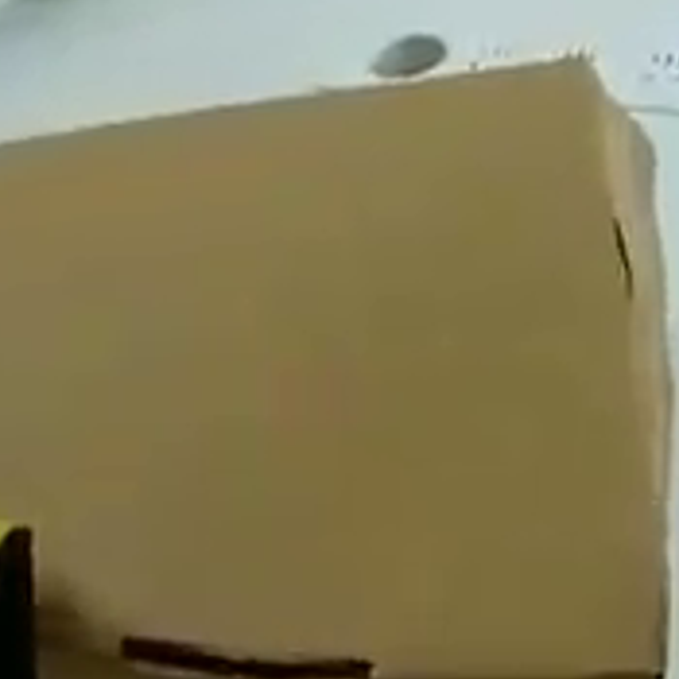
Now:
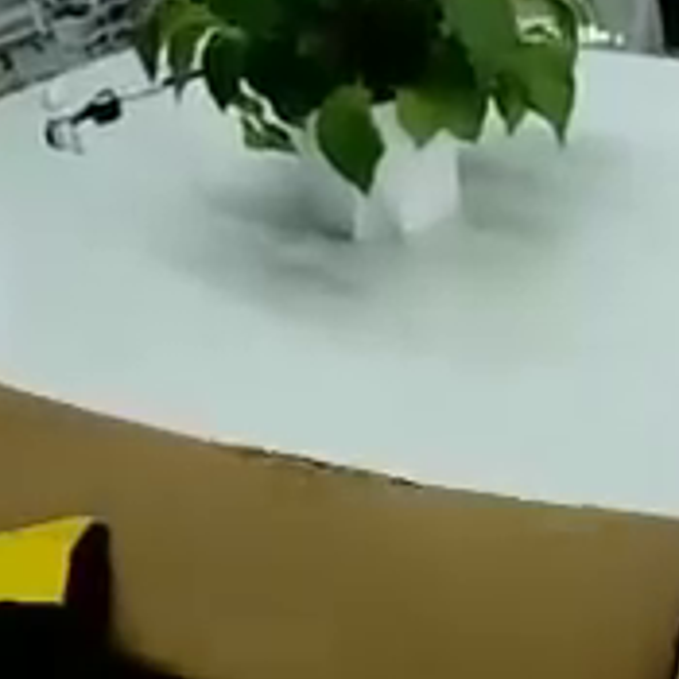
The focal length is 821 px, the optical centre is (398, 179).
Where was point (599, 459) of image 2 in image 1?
hidden
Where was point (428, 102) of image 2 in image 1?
out of view
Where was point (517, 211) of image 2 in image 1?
out of view
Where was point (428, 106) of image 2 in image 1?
out of view
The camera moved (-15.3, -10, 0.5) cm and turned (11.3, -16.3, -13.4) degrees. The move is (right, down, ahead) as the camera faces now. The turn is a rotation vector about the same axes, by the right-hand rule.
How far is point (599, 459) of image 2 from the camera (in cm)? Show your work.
In image 1: hidden, so can't triangulate
Depth by eye ~ 41.8 cm
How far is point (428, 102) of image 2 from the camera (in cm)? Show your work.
In image 1: out of view, so can't triangulate
Depth by eye ~ 58.9 cm
